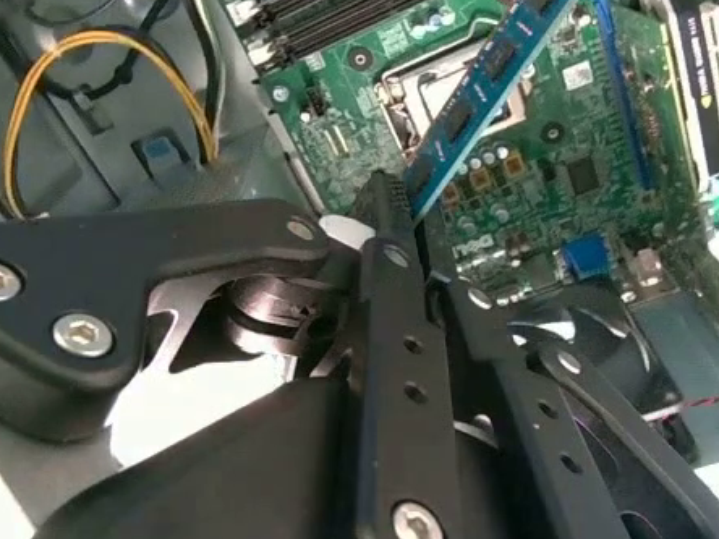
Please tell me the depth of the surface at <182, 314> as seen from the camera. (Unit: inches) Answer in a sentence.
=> The camera sees the surface at <182, 314> at a depth of 3.9 in.
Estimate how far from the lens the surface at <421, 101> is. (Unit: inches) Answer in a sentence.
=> The surface at <421, 101> lies at roughly 12.4 in from the camera.
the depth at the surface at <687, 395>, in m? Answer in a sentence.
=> The distance from the camera to the surface at <687, 395> is 0.275 m.
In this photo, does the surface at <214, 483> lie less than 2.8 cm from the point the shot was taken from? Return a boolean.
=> false
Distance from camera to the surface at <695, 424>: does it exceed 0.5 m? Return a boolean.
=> false
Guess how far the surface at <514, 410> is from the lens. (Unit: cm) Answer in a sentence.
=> From the lens, the surface at <514, 410> is about 9.3 cm away.
